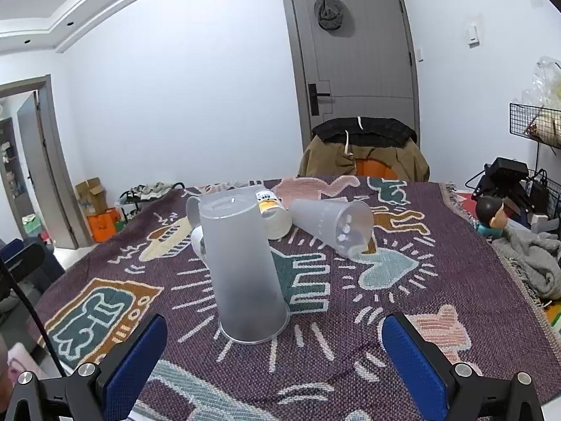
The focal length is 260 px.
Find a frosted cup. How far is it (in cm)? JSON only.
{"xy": [253, 312], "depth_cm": 25.6}
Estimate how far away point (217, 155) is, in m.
1.927
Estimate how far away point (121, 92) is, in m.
1.724
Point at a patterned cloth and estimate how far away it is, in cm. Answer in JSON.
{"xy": [323, 382], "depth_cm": 20.9}
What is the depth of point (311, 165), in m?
1.152
